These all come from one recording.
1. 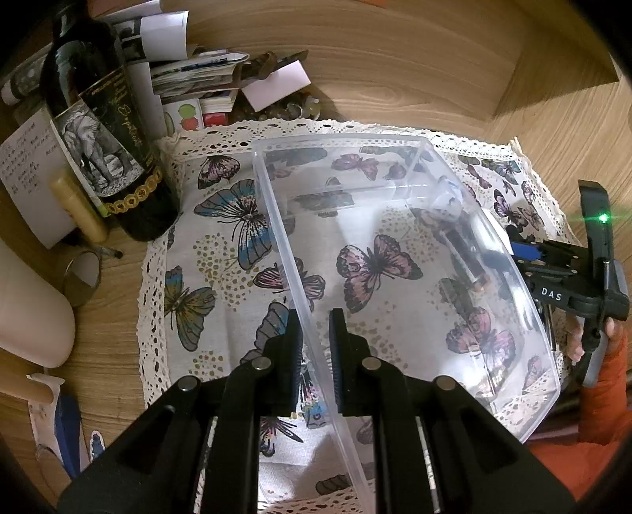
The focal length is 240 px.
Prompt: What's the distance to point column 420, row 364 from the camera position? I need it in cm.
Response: 16.6

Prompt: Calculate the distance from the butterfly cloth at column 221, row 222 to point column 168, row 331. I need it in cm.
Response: 10.8

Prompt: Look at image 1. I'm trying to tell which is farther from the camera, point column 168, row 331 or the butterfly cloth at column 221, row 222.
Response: butterfly cloth at column 221, row 222

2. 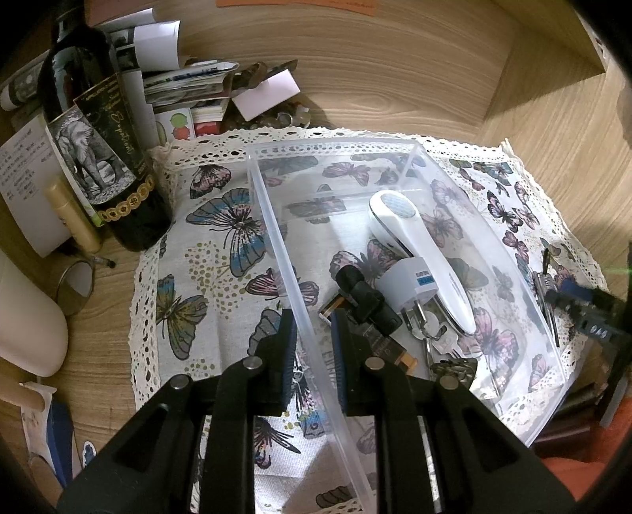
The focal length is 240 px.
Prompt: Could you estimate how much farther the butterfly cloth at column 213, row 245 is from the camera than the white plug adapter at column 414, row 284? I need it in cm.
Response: 4.7

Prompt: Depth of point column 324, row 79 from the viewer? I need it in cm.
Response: 28.5

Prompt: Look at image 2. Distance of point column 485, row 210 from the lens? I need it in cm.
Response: 28.4

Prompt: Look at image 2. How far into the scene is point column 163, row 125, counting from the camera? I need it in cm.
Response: 17.6

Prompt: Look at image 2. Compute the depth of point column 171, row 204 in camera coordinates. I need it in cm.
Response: 22.0

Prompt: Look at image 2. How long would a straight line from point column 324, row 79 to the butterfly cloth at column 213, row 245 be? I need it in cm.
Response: 28.1

